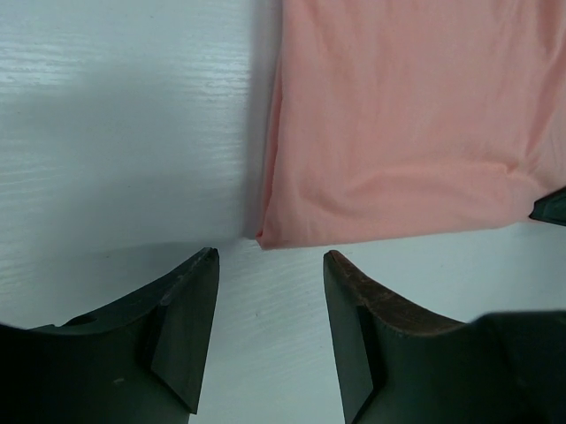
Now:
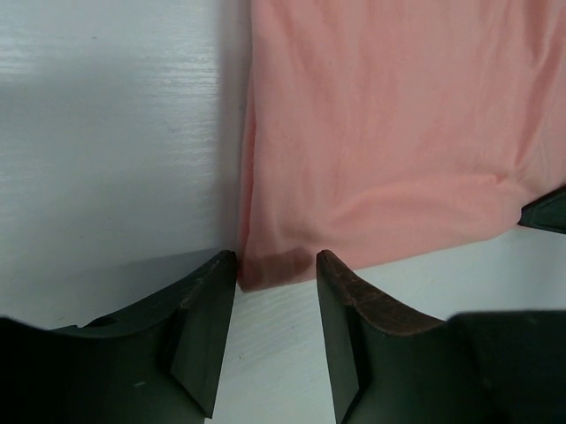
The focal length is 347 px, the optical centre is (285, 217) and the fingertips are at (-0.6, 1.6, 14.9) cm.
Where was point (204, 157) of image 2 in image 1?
[232, 147]
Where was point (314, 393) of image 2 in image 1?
[322, 361]
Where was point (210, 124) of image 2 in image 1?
[238, 120]
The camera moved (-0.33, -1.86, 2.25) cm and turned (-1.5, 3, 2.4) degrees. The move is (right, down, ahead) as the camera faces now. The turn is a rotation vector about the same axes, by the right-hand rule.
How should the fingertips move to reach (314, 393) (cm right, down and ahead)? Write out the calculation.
Match in image 1: (322, 361)
Lens distortion: small
Corrected for the turn = (322, 361) rotated by (1.5, -3, -2.4) degrees = (309, 349)
Disparity in y = 349 − 393 = -44 px
Pixels from centre = 349 − 217 = 132 px
Depth = (focal length × move down − pixels from centre × move ahead) / disparity = (347 × (-1.86) − 132 × 2.25) / (-44) = (-645.42 − 297) / (-44) = -942.42 / (-44) = 21.4 cm
Right of the camera = (x − centre x) × depth / focal length = (314 − 285) × 21.4 / 347 = 1.8 cm
Down from the camera = (y − centre y) × depth / focal length = (393 − 217) × 21.4 / 347 = 10.9 cm
Offset = (right, down, depth) − fingertips = (1.8, 10.9, 21.4) − (-0.6, 1.6, 14.9) = (2.4, 9.3, 6.5) cm
Between the fingers? no
